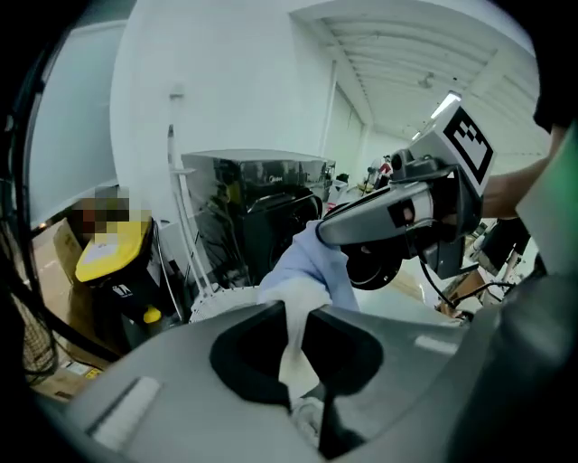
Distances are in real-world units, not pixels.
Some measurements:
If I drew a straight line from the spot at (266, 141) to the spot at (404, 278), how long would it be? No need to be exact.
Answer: The spot at (404, 278) lies at a distance from the spot at (266, 141) of about 202 centimetres.
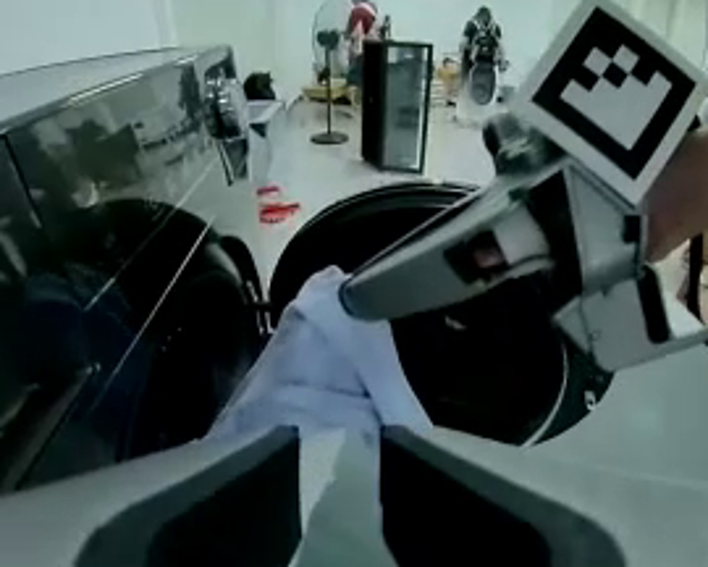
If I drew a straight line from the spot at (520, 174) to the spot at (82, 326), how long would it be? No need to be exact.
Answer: The spot at (82, 326) lies at a distance from the spot at (520, 174) of about 22 centimetres.
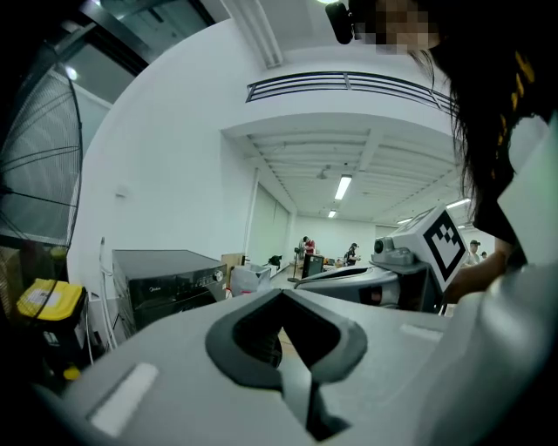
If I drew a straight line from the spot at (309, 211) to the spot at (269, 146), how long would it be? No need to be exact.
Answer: The spot at (269, 146) lies at a distance from the spot at (309, 211) of about 381 centimetres.
